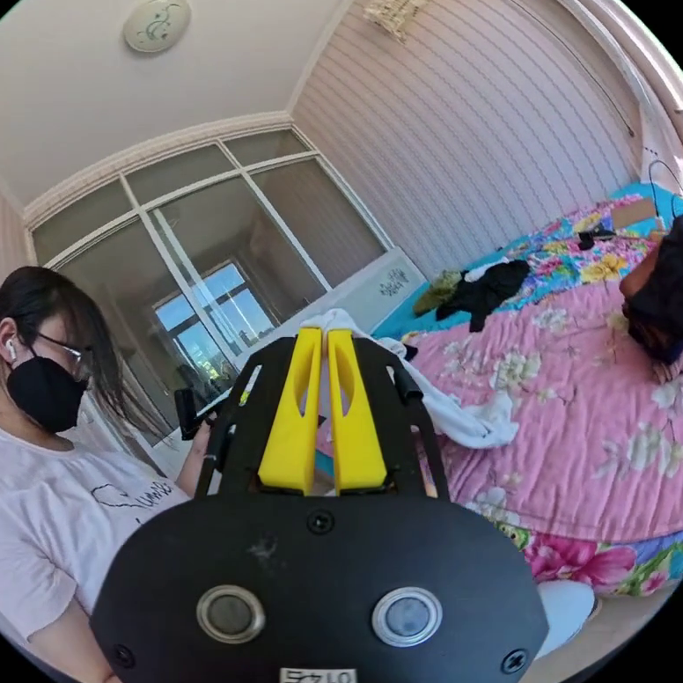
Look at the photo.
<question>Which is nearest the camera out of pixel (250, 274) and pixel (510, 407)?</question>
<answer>Pixel (510, 407)</answer>
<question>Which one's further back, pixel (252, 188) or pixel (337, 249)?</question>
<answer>Pixel (337, 249)</answer>
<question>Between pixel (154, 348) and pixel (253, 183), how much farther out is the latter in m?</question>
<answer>0.43 meters</answer>
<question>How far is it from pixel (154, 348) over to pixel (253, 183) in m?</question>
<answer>1.70 meters</answer>
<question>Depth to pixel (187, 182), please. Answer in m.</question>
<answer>1.63 meters</answer>
